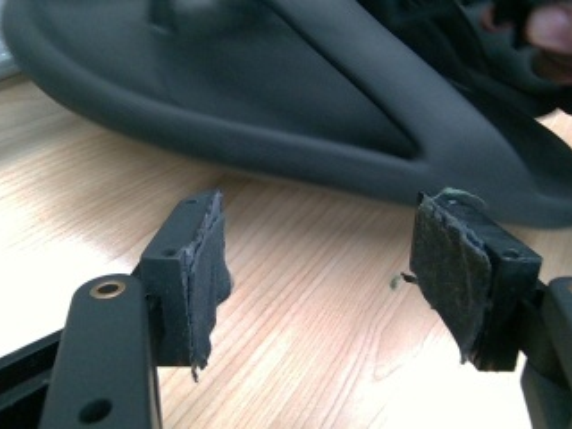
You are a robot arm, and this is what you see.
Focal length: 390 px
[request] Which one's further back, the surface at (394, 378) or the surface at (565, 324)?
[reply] The surface at (394, 378).
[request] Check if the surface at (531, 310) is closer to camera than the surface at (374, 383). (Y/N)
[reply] Y.
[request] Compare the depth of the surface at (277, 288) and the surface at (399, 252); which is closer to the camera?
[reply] The surface at (277, 288).
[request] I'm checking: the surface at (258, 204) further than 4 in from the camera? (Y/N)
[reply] Y.
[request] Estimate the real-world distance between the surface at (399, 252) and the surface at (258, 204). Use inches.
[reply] 3.5 in.
